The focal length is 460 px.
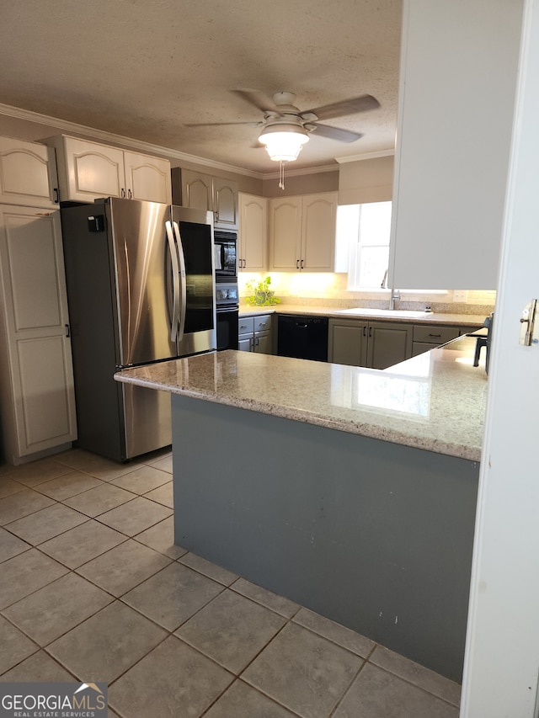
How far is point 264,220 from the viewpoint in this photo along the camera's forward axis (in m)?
5.41

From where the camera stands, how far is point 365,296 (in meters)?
5.21

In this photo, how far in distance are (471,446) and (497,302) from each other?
0.54 m

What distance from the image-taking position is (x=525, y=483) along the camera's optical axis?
811mm

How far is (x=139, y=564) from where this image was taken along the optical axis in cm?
214

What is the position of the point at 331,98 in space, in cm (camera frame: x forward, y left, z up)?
(307, -41, 174)

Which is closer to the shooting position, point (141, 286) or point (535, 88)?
point (535, 88)

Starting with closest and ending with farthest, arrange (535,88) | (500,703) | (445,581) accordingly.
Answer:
(535,88) < (500,703) < (445,581)

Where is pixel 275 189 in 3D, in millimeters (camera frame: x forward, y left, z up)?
(5570, -76, 2041)

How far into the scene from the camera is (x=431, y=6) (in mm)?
1142

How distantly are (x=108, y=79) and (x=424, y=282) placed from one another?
2.54 m

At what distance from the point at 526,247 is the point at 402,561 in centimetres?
120

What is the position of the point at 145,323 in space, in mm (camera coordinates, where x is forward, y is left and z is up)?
(3215, 864, 246)

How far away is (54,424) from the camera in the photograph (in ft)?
11.1

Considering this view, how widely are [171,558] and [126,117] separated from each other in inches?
120

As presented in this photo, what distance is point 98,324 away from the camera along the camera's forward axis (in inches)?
126

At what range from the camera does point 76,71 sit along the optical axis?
2641 mm

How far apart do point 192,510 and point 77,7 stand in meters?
2.30

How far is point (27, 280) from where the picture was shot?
311 cm

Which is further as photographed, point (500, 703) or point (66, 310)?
point (66, 310)

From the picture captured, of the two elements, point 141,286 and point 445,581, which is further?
point 141,286

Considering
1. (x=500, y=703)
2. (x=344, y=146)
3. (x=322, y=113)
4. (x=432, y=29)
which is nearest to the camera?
(x=500, y=703)

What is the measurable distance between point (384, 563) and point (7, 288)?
278 cm
